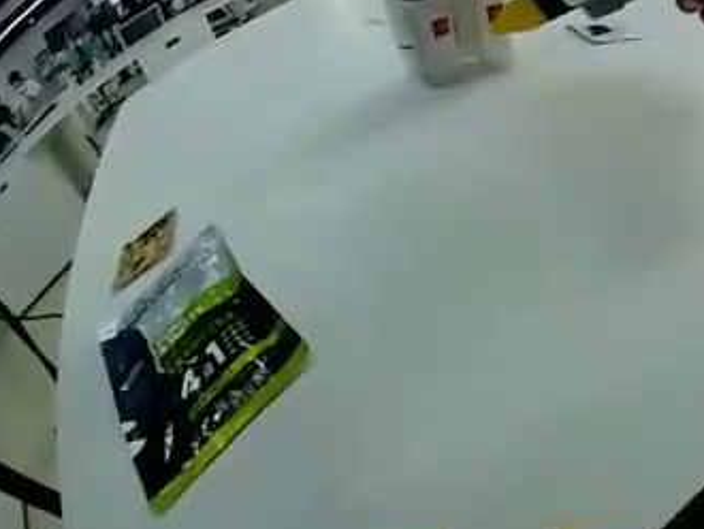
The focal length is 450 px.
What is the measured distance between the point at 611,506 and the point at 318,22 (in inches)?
29.44

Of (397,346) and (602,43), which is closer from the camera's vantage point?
(397,346)

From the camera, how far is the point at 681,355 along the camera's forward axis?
0.439ft

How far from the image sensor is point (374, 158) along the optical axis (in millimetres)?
295

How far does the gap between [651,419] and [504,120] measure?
21.6 cm

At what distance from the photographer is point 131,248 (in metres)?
0.36

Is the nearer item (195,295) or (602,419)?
(602,419)

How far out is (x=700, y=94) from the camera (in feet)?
0.78

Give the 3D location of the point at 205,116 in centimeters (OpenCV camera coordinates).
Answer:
(-19.0, -18.3, 52.0)

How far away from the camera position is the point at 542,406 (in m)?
0.14

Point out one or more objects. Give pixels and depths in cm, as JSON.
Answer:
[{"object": "green leaflet", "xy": [195, 357], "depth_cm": 23.4}]

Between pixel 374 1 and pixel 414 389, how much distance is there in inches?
27.40

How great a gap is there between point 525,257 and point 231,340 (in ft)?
0.50

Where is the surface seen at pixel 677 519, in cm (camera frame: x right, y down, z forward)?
(10.0, 8.2, 9.9)

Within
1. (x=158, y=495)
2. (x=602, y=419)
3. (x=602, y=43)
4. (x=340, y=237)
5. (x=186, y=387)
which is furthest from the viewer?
(x=602, y=43)

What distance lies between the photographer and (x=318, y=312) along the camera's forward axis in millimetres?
220

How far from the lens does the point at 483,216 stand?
8.73 inches

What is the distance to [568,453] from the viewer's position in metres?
0.13
